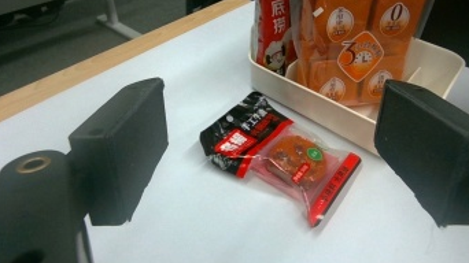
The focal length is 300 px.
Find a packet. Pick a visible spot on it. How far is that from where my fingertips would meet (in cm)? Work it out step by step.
Where the fingertips would meet: at (266, 98), depth ≈ 10.8 cm
Packet: at (254, 141), depth ≈ 33.0 cm
Forward = object depth - fingertip depth = 33.0 - 10.8 = 22.2 cm
Right of the fingertips ≈ -0.4 cm
Down from the fingertips ≈ 3.8 cm
Straight-line distance = √(forward² + right² + down²) = √(22.2² + (-0.4)² + 3.8²) = 22.5 cm
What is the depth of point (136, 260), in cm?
24.2
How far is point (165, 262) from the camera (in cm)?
24.3
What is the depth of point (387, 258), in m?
0.259
